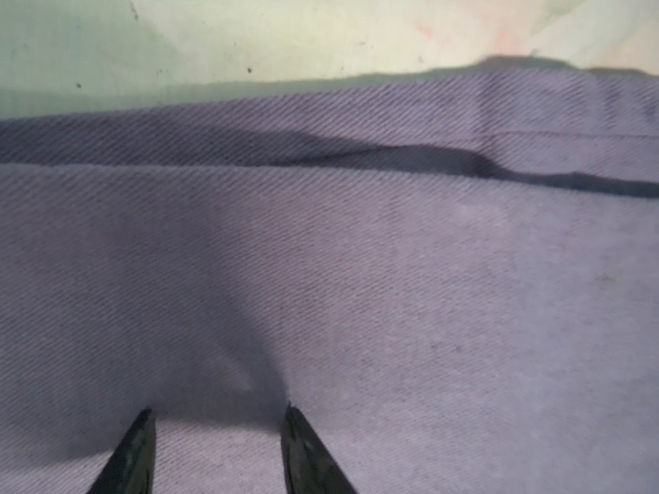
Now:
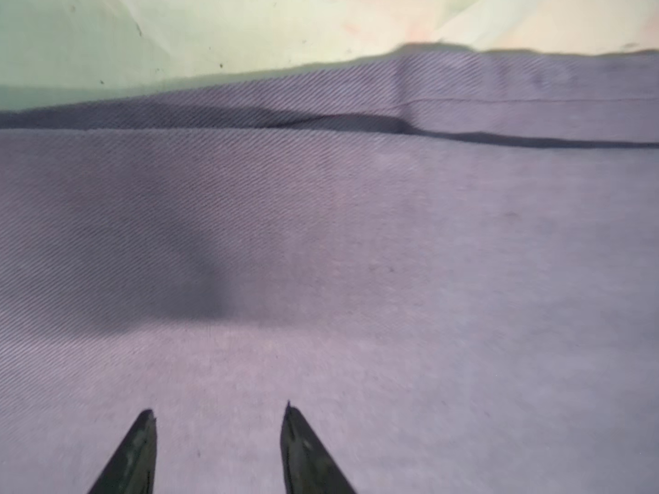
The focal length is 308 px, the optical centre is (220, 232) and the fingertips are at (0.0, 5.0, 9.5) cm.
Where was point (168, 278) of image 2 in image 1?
[170, 358]
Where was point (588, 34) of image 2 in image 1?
out of view
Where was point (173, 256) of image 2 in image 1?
[177, 330]
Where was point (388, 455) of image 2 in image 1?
out of view
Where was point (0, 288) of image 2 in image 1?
out of view
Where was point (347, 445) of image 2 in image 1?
out of view
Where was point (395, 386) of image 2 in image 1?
[450, 487]
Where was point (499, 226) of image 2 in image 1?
[589, 293]
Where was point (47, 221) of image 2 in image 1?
out of view
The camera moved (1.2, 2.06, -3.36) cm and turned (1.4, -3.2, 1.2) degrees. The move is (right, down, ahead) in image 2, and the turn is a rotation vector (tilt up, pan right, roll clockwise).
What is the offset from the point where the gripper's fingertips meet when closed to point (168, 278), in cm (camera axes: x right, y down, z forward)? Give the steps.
In image 1: (170, 358)
Lens distortion: small
With the camera's turn undone = (170, 358) rotated by (-1.4, 3.2, -1.2) degrees = (190, 367)
Shift in y = 367 − 278 = 89 px
Pixels from centre = 367 − 232 = 135 px
Depth = (focal length × move down − pixels from centre × move ahead) / shift = (308 × 2.06 − 135 × (-3.36)) / 89 = (634.48 − (-453.6)) / 89 = 1088.08 / 89 = 12.2 cm
Right of the camera = (x − centre x) × depth / focal length = (168 − 220) × 12.2 / 308 = -2.1 cm
Down from the camera = (y − centre y) × depth / focal length = (278 − 232) × 12.2 / 308 = 1.8 cm
From the fingertips = (right, down, depth) − fingertips = (-2.1, 1.8, 12.2) − (0.0, 5.0, 9.5) = (-2.1, -3.2, 2.7) cm
Between the fingers? no
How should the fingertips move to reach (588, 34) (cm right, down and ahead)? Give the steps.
In image 1: out of view, so can't triangulate
Estimated depth ≈ 12.3 cm
Right of the camera ≈ 14.6 cm
Down from the camera ≈ -7.4 cm
From the fingertips = (right, down, depth) − fingertips = (14.6, -7.4, 12.3) − (0.0, 5.0, 9.5) = (14.6, -12.4, 2.8) cm
Between the fingers? no
